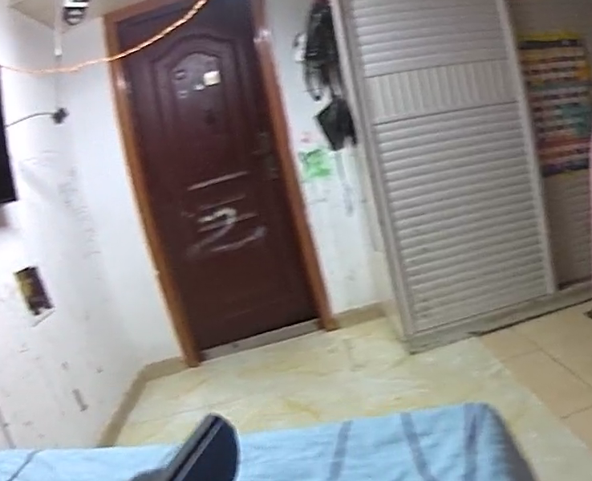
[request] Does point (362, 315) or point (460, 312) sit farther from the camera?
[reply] Point (362, 315).
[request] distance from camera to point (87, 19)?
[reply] Roughly 2.39 m.
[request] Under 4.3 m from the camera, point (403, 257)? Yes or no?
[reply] Yes.
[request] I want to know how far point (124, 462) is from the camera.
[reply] Roughly 0.40 m.
